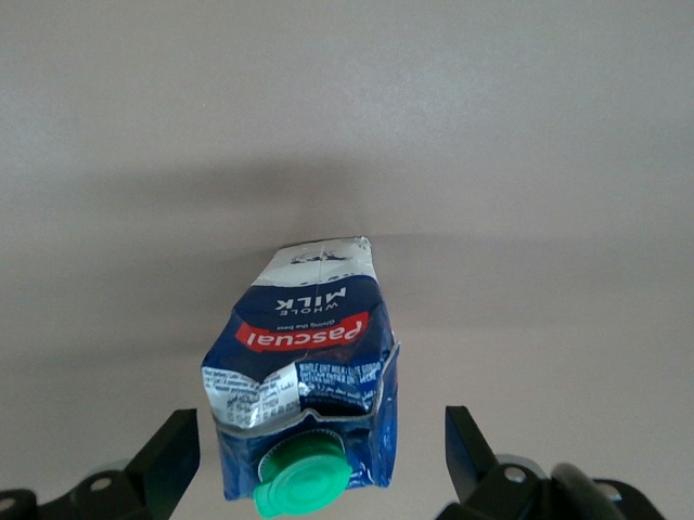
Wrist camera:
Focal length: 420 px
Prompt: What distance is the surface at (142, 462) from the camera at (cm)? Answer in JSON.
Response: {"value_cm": 11.5}

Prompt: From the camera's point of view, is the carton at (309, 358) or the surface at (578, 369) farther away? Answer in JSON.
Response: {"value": "surface at (578, 369)"}

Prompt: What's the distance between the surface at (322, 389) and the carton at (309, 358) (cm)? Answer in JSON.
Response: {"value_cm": 1.2}

